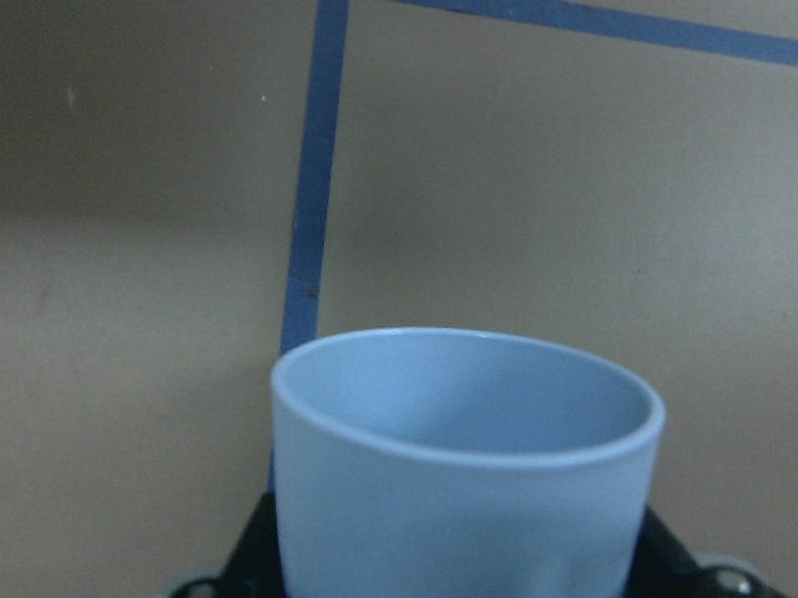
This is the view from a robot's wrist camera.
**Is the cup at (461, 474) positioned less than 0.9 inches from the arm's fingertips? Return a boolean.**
false

